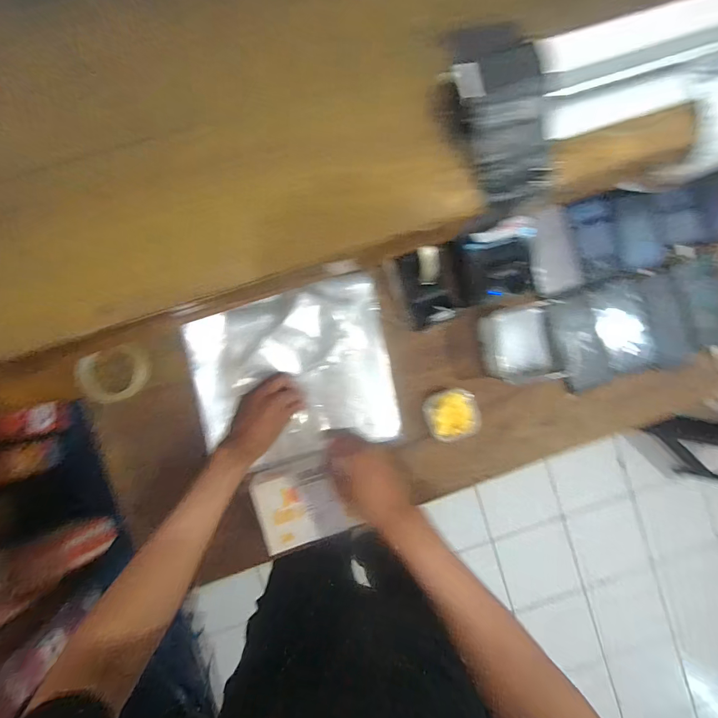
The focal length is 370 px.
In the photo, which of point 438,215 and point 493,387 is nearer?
point 438,215

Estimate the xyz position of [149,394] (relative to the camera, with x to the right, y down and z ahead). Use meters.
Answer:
(-0.349, 0.059, 0.608)

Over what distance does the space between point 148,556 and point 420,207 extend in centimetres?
46.3

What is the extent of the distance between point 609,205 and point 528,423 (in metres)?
0.401

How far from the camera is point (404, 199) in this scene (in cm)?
22.7

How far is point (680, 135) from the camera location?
0.776 ft

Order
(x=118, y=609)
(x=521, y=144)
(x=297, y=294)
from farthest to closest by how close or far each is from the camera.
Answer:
(x=297, y=294) > (x=118, y=609) > (x=521, y=144)

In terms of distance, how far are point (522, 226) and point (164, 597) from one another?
0.670 metres

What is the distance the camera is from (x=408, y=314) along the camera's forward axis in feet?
2.065

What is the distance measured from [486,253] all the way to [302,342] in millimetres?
317

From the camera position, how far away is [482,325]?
1.993 ft

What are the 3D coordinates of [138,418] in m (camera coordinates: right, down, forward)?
(-0.367, 0.097, 0.605)

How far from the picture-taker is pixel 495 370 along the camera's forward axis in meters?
0.623

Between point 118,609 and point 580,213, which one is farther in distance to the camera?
point 580,213

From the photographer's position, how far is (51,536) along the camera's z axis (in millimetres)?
1012

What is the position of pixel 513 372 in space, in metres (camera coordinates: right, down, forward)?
(0.261, 0.022, 0.620)

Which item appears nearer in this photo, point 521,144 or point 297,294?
point 521,144

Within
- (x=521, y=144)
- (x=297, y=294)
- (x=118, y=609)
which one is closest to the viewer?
(x=521, y=144)

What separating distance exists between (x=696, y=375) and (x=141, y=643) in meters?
0.976

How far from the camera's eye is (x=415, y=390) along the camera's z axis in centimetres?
65.3

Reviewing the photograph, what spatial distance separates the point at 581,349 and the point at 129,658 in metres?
0.757

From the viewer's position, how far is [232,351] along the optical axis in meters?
0.563

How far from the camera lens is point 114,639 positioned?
0.372 metres
